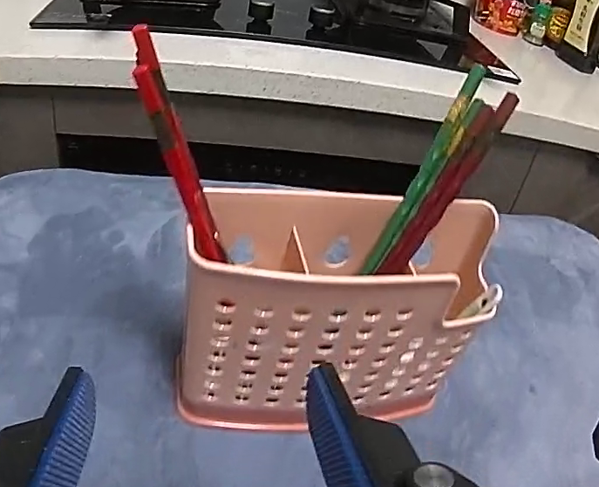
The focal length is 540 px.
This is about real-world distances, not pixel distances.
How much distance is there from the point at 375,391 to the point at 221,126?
461 mm

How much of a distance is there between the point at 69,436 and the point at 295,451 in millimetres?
261

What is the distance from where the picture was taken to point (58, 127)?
65.8 cm

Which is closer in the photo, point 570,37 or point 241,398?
point 241,398

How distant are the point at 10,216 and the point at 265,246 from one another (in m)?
0.267

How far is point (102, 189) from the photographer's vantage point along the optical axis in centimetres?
48.9

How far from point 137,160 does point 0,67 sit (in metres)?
0.230

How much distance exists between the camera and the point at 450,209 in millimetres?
322

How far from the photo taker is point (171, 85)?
24.90 inches

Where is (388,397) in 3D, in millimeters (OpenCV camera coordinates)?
(62, 101, 345)

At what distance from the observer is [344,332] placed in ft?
0.917

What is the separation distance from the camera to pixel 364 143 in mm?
736

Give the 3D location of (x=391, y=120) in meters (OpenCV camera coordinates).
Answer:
(0.130, -0.166, 0.717)

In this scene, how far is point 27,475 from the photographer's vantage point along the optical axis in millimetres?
74

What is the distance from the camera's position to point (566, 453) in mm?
365

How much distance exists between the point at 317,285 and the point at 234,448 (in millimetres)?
142

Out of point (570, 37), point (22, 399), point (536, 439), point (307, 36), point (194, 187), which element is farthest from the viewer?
point (570, 37)

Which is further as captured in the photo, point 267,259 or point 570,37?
point 570,37

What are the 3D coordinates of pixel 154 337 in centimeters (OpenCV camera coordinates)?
(-10.4, 6.9, 37.7)

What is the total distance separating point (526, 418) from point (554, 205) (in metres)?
0.577

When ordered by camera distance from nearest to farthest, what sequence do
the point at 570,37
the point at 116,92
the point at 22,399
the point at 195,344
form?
1. the point at 195,344
2. the point at 22,399
3. the point at 116,92
4. the point at 570,37

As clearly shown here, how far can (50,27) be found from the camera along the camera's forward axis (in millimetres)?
651

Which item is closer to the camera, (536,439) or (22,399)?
(22,399)
